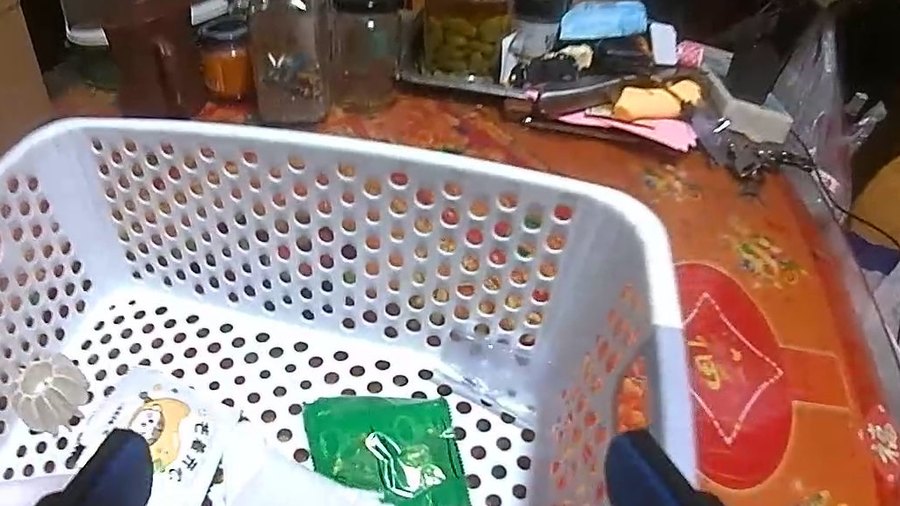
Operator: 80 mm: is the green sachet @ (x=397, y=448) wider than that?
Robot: No
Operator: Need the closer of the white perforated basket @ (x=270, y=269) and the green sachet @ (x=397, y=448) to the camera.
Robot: The green sachet
